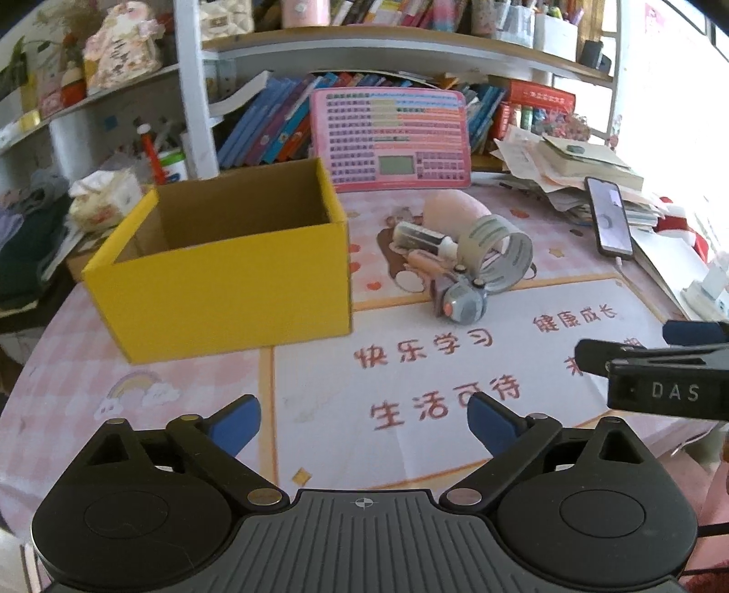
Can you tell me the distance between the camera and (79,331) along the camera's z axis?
32.9cm

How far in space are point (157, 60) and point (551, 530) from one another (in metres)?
0.77

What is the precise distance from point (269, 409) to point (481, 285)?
0.743 feet

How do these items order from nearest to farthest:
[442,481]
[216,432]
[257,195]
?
1. [216,432]
2. [442,481]
3. [257,195]

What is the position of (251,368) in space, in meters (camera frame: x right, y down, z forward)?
(-0.104, 0.049, 0.296)

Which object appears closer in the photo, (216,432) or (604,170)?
(216,432)

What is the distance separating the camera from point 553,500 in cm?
5.3

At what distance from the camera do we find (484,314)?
350 millimetres

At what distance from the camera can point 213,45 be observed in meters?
0.42

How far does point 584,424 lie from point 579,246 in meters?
0.36

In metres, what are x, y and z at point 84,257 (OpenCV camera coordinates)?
(-0.442, -0.091, 0.394)

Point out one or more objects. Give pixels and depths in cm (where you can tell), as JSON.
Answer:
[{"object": "clear tube-like container", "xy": [423, 237]}, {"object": "tabletop", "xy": [59, 388]}, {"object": "printed mat", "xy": [455, 378], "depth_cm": 28.6}, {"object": "yellow box", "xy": [227, 283], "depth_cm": 26.8}]

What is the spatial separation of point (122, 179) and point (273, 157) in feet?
1.06

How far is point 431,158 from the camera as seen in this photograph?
2.021ft

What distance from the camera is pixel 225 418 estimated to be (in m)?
0.11

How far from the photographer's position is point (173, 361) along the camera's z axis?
0.979ft

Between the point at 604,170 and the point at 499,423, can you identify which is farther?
the point at 604,170

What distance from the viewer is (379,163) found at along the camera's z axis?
606mm
